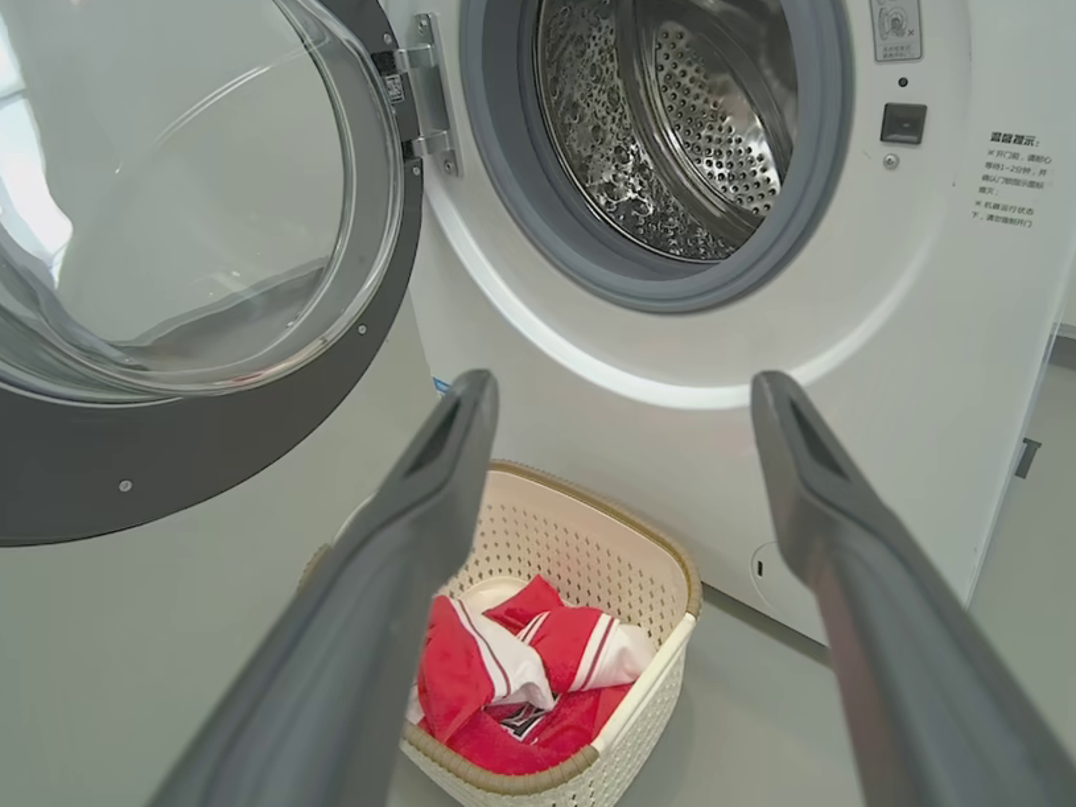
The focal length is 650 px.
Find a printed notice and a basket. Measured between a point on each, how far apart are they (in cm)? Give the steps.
Printed notice: pixel (1013, 184), depth ≈ 31.3 cm
Basket: pixel (555, 534), depth ≈ 59.2 cm
Difference in the image plane ≈ 33.5 cm
Depth difference = 59.2 − 31.3 = 27.9 cm
Total distance = √(difference in the image plane² + depth difference²) = √(33.5² + 27.9²) = 43.6 cm
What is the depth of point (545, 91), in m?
0.549
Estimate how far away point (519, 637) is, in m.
0.533
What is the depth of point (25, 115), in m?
0.362
